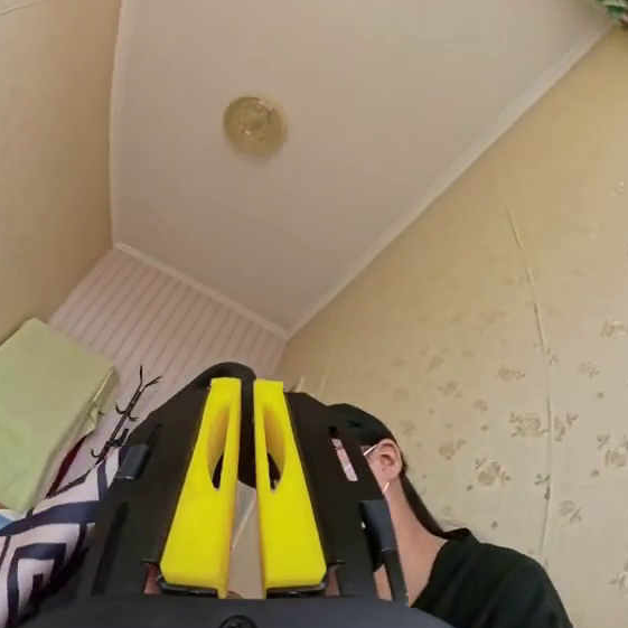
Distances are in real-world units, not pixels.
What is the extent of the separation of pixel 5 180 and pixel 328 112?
6.242 ft

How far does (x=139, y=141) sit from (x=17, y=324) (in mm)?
1756

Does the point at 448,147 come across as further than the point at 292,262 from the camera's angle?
No

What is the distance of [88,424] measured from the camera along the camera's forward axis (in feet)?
6.432

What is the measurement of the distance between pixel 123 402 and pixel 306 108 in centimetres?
257.1

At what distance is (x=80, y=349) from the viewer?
6.787 ft

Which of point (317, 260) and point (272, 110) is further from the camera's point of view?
point (317, 260)

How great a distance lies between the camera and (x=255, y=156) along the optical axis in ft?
6.426

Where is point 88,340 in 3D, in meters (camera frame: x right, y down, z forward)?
(-2.003, 0.159, 2.366)

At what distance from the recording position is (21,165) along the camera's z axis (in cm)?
130.2

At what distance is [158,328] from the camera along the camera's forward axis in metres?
2.734

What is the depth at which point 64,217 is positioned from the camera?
1960 mm

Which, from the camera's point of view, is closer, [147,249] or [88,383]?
[88,383]

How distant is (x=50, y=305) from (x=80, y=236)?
681 millimetres

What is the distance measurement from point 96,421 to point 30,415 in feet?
1.881

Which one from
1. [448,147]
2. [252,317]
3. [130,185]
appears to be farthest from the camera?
[252,317]

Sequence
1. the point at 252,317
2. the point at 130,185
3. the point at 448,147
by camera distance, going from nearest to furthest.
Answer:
the point at 448,147 < the point at 130,185 < the point at 252,317

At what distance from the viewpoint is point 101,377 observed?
205.3 centimetres

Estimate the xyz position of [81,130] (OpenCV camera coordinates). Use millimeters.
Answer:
(-1505, -1407, 1664)

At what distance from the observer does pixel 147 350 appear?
2.587 m

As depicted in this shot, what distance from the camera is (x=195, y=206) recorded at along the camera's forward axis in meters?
2.383

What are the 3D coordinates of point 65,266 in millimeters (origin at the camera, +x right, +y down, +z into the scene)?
(-2134, -534, 2241)

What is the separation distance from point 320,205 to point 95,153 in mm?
1768
